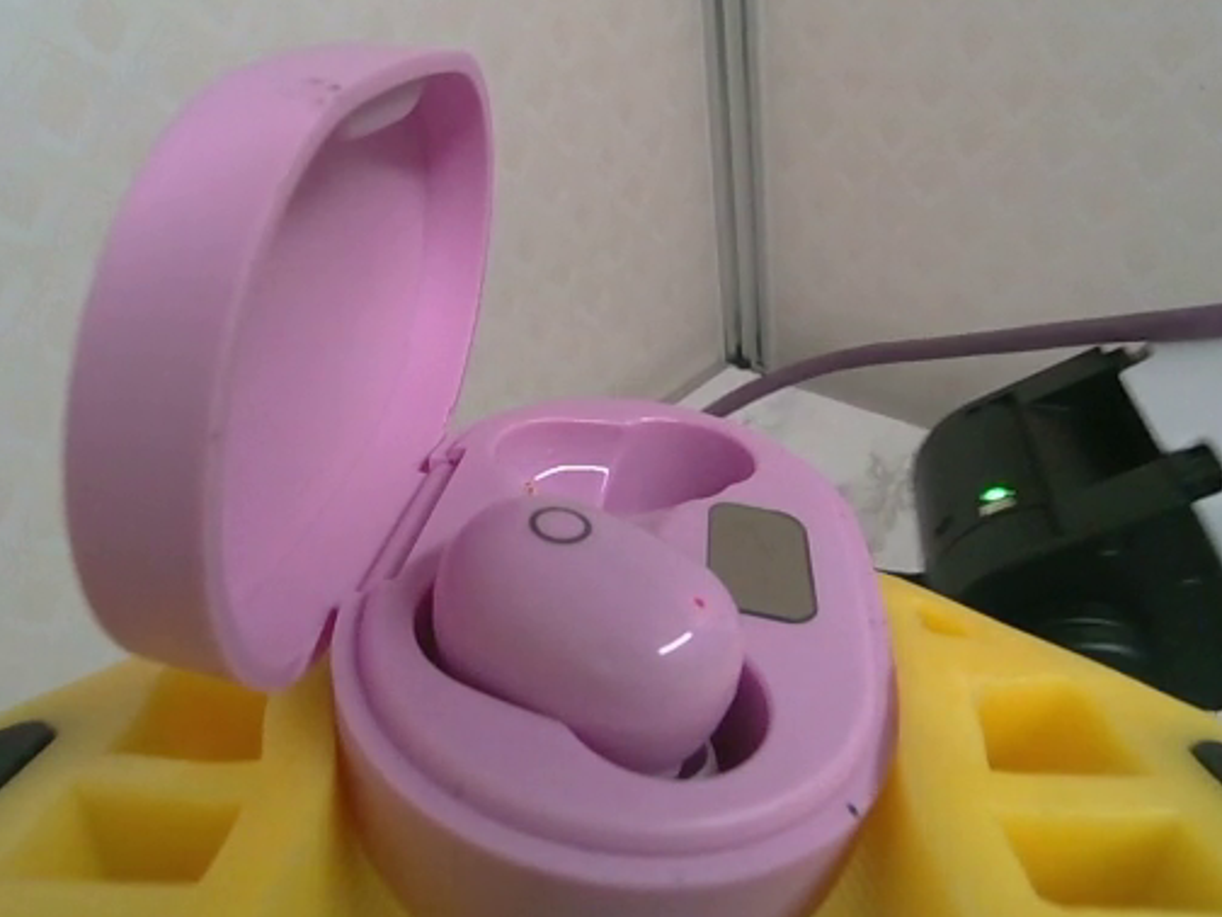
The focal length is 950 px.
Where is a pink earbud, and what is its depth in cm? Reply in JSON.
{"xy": [570, 614], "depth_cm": 5.7}
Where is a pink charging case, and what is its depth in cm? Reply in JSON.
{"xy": [272, 486], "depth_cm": 7.0}
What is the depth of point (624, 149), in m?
0.78
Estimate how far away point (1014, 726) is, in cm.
6.6
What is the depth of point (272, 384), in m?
0.07
